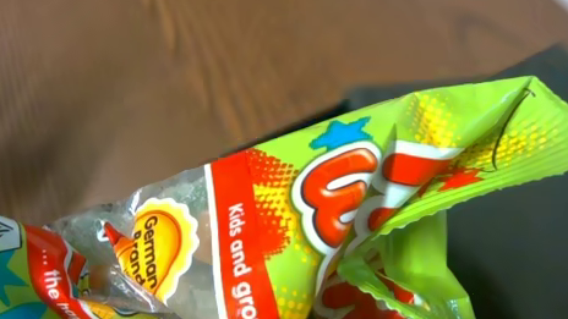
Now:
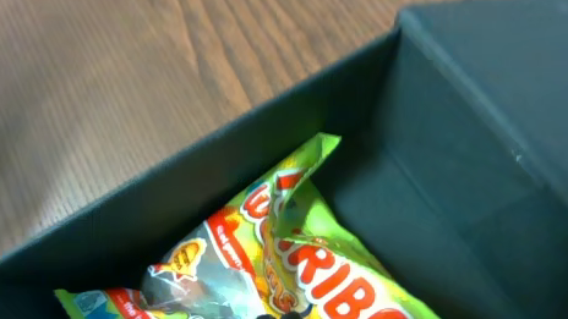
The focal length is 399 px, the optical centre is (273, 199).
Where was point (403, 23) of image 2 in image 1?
[347, 95]
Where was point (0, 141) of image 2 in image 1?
[52, 147]
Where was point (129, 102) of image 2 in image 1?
[153, 127]
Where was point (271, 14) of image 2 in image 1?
[266, 74]
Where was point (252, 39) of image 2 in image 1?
[250, 91]
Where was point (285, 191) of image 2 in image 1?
moved
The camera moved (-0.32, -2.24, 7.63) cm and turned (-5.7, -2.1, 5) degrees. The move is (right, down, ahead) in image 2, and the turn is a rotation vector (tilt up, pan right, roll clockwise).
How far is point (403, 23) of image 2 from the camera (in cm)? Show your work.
Same point in image 1: (347, 95)
Lens distortion: small
Without the rotation = (347, 95) rotated by (5.7, 2.1, -5) degrees = (353, 43)
Parallax in x = 353 - 403 = -50 px
Pixels from centre = 353 - 273 = 80 px
Depth = (focal length · move right - pixels from centre · move ahead) / parallax = (399 · (-0.32) - 80 · 7.63) / (-50) = (-127.68 - 610.4) / (-50) = -738.08 / (-50) = 14.8 cm
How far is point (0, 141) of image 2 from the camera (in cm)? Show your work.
Same point in image 1: (52, 147)
Lens distortion: small
Without the rotation = (52, 147) rotated by (5.7, 2.1, -5) degrees = (62, 126)
Parallax in x = 62 - 0 = 62 px
Pixels from centre = 62 - 273 = -211 px
Depth = (focal length · move right - pixels from centre · move ahead) / parallax = (399 · (-0.32) - (-211) · 7.63) / 62 = (-127.68 - (-1609.93)) / 62 = 1482.25 / 62 = 23.9 cm
